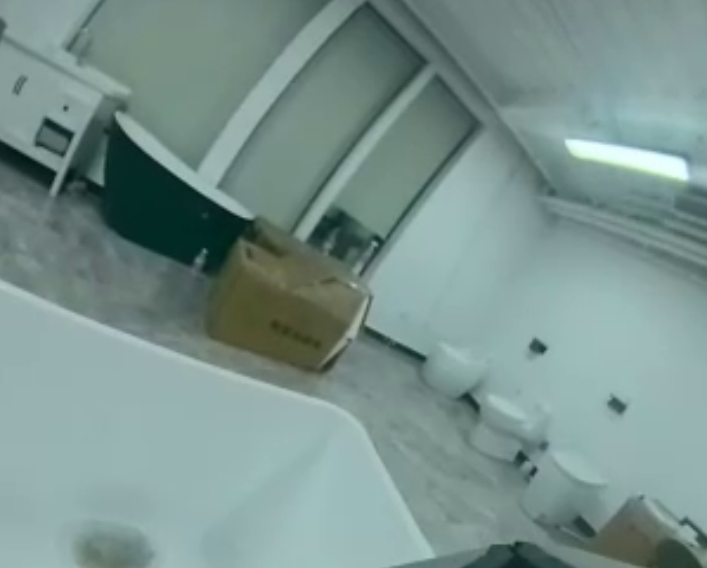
1. What's farther from the viewpoint: point (348, 183) or point (537, 420)?
I think point (348, 183).
2. How far does the camera sit from point (202, 176)?
Approximately 344 cm.
3. i need the depth for point (613, 244)
About 340 cm.
